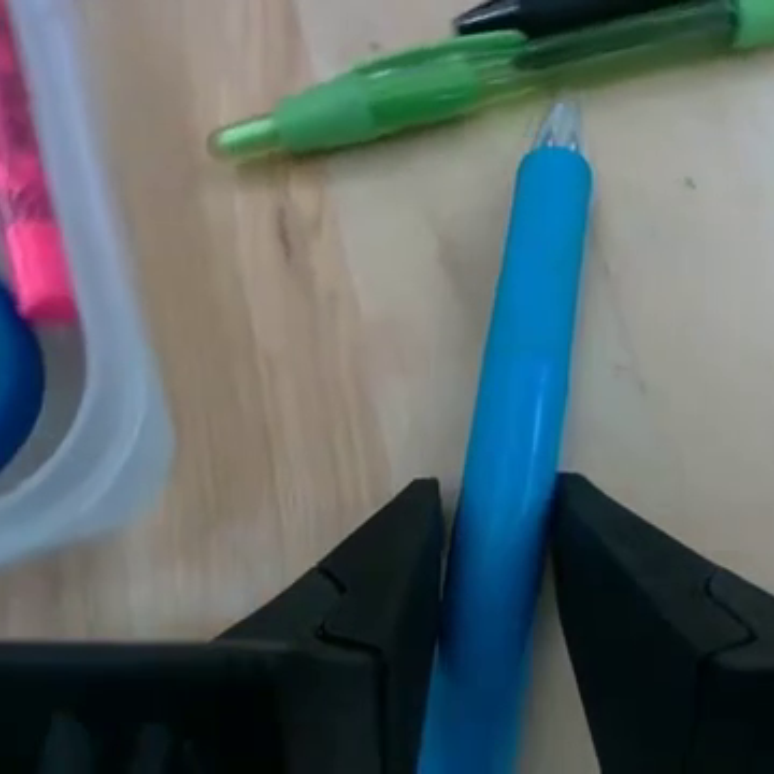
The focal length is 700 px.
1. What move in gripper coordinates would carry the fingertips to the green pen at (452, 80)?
7 mm to the left, then 65 mm up, then 28 mm forward
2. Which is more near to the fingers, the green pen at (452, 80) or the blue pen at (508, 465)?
blue pen
